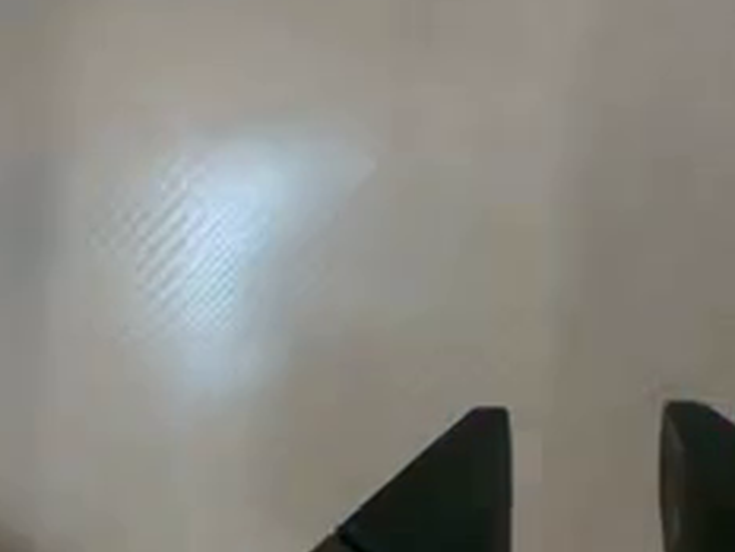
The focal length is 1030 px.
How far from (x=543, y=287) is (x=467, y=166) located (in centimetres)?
2.6

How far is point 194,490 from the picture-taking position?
0.197 metres

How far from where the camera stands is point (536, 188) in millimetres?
186

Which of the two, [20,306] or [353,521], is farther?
[20,306]

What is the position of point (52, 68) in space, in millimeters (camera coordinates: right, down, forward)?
(-56, -38, 195)

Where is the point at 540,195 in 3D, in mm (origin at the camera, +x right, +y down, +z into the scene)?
(32, -15, 186)

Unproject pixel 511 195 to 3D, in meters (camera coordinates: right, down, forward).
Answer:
(0.027, -0.015, 0.185)

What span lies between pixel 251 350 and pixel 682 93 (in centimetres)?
9.2

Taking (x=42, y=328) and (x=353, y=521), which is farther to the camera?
(x=42, y=328)

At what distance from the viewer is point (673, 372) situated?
185 millimetres

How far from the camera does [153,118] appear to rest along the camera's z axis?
0.190m

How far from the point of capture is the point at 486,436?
97mm

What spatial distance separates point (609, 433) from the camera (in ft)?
0.614

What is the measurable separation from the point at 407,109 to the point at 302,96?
0.019 meters

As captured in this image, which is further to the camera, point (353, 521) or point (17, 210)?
point (17, 210)

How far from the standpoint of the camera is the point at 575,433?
18.8 cm

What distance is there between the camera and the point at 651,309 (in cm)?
18.6

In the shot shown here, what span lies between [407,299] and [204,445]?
0.047 m

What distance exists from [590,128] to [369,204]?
0.043 m

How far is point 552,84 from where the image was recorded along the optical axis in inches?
7.32
